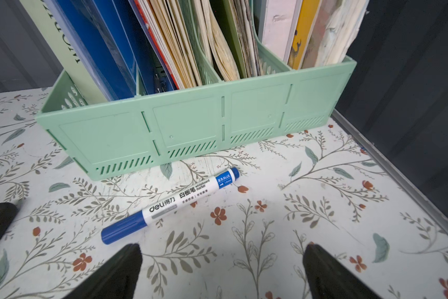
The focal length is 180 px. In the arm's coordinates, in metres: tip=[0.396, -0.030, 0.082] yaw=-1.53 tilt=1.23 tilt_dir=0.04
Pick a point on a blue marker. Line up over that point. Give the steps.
Blue marker: at (171, 204)
Where the gripper would land: (225, 283)
Offset right in the image ≈ -0.056 m
Offset up in the image ≈ 0.059 m
Image right, in the arm's axes = (cos(yaw), sin(yaw)) = (cos(-1.53), sin(-1.53)) = (0.041, -0.999)
Image up, in the arm's axes = (-sin(yaw), cos(yaw)) = (0.999, 0.041)
Move = offset right × image right + offset up × image up = -0.056 × (0.041, -0.999) + 0.059 × (0.999, 0.041) = (0.057, 0.058) m
Target = tip + move = (0.396, -0.030) + (0.057, 0.058) = (0.453, 0.028) m
Distance to move = √(0.057² + 0.058²) = 0.081 m
Lined up before the move (within 0.02 m)? 0.081 ≥ 0.02, so no
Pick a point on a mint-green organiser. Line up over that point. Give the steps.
Mint-green organiser: at (198, 124)
Where the gripper would land: (225, 283)
Offset right in the image ≈ -0.032 m
Offset up in the image ≈ 0.132 m
Image right, in the arm's axes = (cos(yaw), sin(yaw)) = (cos(-1.53), sin(-1.53)) = (0.041, -0.999)
Image up, in the arm's axes = (-sin(yaw), cos(yaw)) = (0.999, 0.041)
Move = offset right × image right + offset up × image up = -0.032 × (0.041, -0.999) + 0.132 × (0.999, 0.041) = (0.131, 0.037) m
Target = tip + move = (0.396, -0.030) + (0.131, 0.037) = (0.527, 0.007) m
Distance to move = √(0.131² + 0.037²) = 0.136 m
Lined up before the move (within 0.02 m)? 0.136 ≥ 0.02, so no
